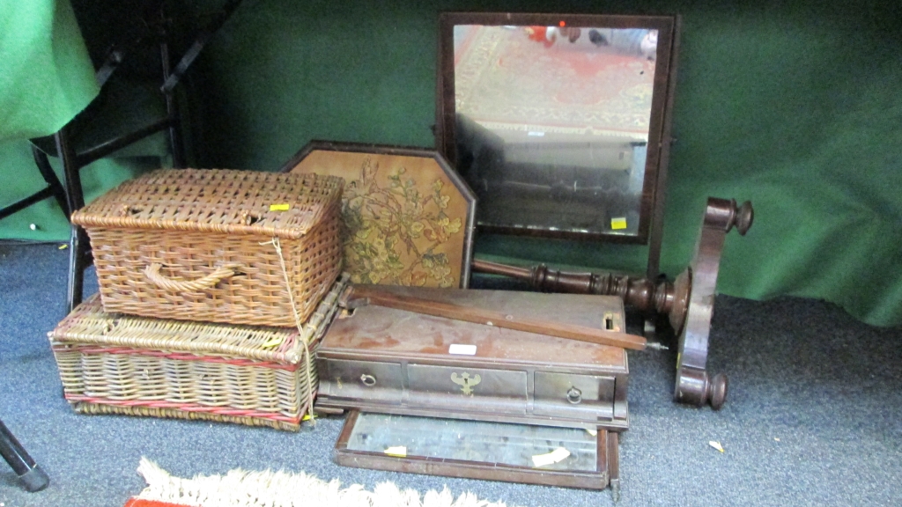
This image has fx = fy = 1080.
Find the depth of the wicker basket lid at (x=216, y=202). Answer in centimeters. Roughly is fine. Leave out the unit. 186
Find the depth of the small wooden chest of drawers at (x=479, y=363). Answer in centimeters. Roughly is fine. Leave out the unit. 184
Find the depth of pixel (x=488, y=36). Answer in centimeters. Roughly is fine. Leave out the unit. 212
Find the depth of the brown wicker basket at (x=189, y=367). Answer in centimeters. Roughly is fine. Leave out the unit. 189
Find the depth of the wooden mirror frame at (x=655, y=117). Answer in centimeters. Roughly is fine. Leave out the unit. 209
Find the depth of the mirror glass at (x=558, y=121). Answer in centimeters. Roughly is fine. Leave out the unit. 217
